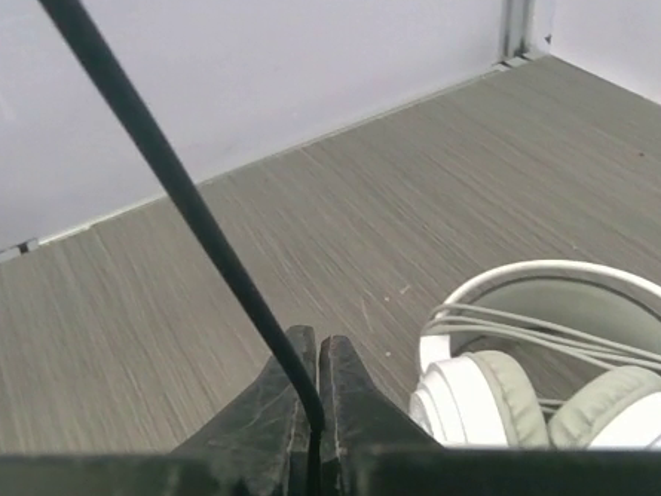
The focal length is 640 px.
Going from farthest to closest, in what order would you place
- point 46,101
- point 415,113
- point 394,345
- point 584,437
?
point 415,113 → point 46,101 → point 394,345 → point 584,437

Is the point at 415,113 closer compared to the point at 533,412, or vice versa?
the point at 533,412

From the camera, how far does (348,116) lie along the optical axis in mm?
806

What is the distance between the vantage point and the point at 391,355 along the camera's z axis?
46.1cm

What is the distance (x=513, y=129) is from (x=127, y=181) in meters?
0.42

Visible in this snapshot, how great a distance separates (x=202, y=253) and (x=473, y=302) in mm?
255

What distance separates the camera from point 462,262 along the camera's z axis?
1.727ft

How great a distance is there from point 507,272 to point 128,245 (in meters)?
0.34

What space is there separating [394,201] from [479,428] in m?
0.33

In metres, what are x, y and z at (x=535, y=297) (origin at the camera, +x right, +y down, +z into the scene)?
(0.142, 0.035, 0.443)

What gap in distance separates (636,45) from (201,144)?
19.41 inches

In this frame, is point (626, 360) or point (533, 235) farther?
point (533, 235)

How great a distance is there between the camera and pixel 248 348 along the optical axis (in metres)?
0.48

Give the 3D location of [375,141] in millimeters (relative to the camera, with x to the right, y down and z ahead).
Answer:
(47, -112, 685)

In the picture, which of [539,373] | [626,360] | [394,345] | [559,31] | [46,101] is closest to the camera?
[626,360]

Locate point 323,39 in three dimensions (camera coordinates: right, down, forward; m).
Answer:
(-0.008, -0.235, 0.733)

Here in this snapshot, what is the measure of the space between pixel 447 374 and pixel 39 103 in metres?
0.49

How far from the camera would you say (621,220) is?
0.55 m

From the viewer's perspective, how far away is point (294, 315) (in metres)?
0.50

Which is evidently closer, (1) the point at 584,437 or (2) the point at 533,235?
(1) the point at 584,437

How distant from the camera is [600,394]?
299 mm

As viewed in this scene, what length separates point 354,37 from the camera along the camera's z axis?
0.75 meters

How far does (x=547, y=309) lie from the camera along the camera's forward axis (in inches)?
17.58
